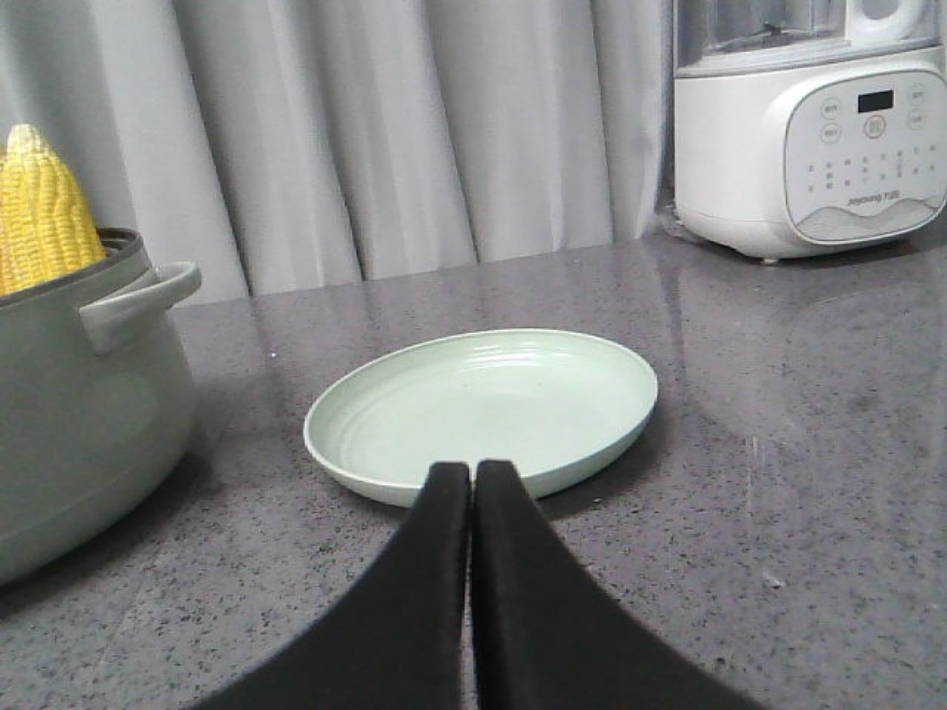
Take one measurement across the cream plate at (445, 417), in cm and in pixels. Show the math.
Real span ≈ 19.1 cm
Opposite edges: (303, 427), (653, 404)
Span in the image = √((653 − 303)² + (427 − 404)²) = 351 px
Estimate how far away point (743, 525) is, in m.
0.321
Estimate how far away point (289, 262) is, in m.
0.814
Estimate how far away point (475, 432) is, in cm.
42.5
